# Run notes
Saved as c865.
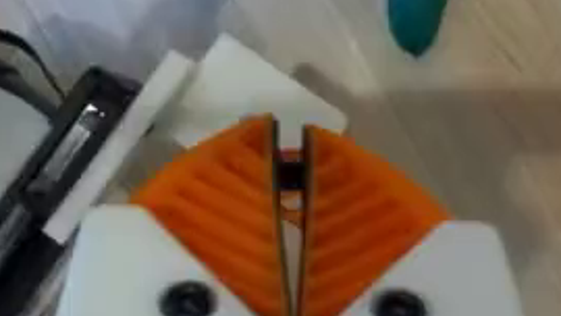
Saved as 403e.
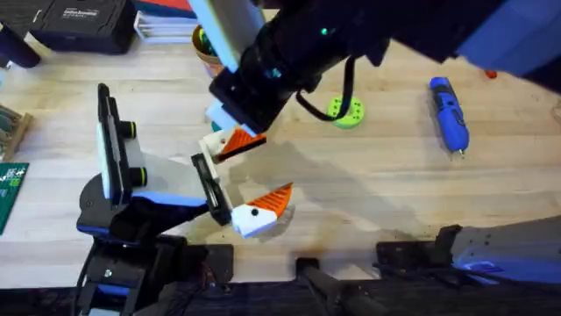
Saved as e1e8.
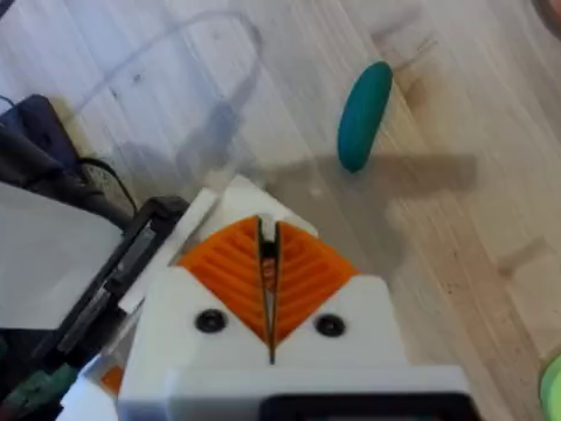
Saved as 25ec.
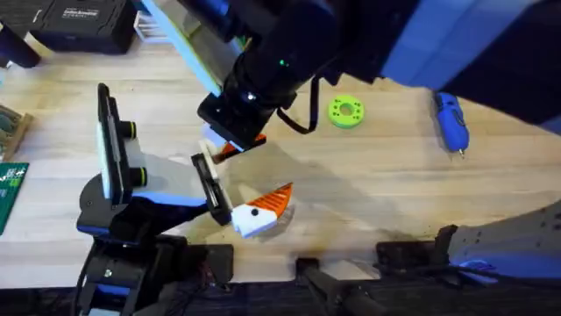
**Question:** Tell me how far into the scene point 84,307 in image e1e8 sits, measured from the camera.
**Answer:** Estimated at 196 mm.

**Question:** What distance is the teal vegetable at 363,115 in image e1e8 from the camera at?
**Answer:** 343 mm or so.

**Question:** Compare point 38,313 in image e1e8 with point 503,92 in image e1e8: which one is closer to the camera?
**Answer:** Point 38,313 in image e1e8.

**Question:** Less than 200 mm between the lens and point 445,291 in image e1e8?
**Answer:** No

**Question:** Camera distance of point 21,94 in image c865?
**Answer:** It's 250 mm away.

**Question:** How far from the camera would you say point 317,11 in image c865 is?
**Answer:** 416 mm, roughly.

